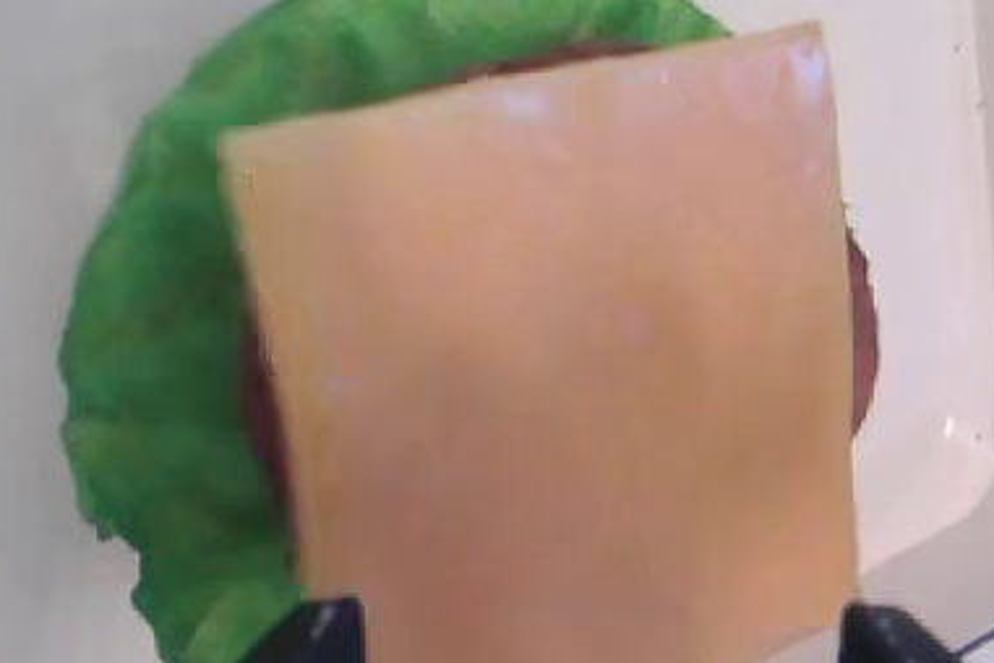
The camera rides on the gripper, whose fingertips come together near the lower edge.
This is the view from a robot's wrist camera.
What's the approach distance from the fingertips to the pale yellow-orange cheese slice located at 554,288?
Roughly 1.7 in ahead of the tips.
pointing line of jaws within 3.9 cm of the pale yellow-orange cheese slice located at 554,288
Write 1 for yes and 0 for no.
1
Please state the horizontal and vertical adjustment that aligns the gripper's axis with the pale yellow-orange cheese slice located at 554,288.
Move 0.2 in to the left and 0.9 in up.
